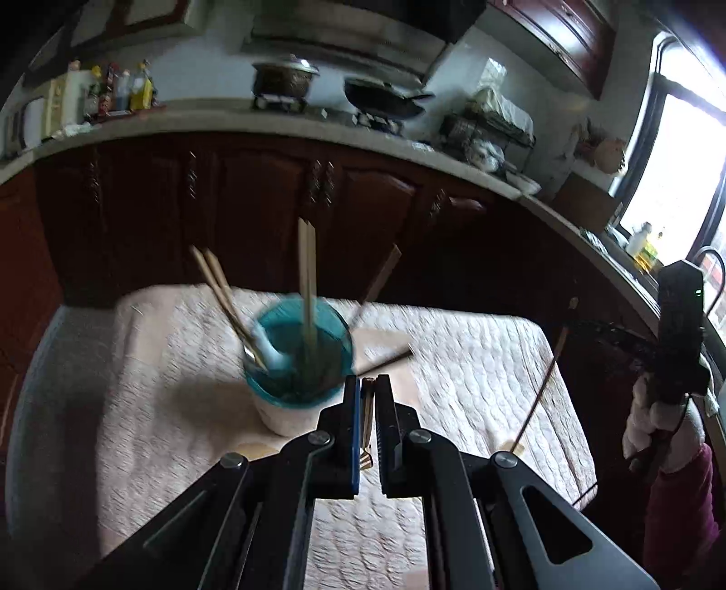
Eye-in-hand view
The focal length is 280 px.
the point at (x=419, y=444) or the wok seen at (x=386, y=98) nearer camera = point at (x=419, y=444)
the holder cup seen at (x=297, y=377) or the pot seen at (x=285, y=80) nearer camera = holder cup
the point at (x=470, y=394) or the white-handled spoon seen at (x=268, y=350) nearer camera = white-handled spoon seen at (x=268, y=350)
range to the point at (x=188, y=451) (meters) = 0.26
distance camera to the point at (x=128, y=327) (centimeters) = 32
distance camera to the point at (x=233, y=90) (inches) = 34
